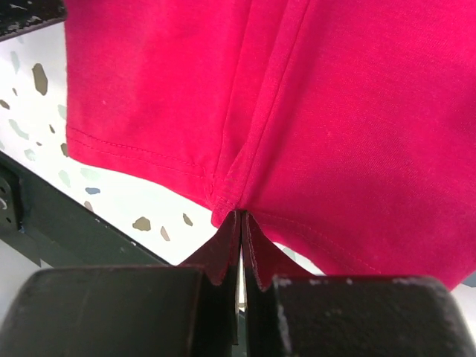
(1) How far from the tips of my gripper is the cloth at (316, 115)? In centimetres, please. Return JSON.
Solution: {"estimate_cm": 6.2}
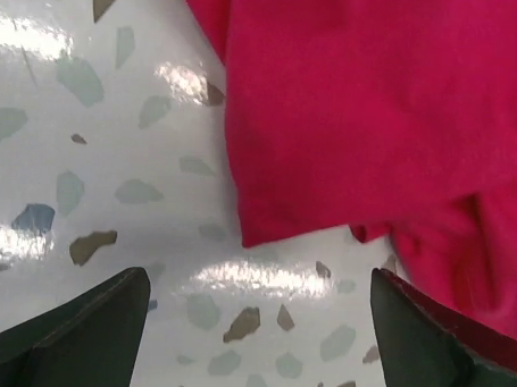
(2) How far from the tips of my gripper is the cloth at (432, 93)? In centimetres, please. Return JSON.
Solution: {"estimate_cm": 9.5}
